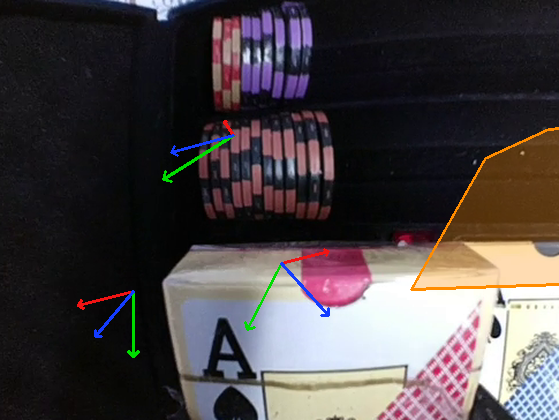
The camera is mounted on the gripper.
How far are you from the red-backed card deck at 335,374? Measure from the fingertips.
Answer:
3.1 centimetres
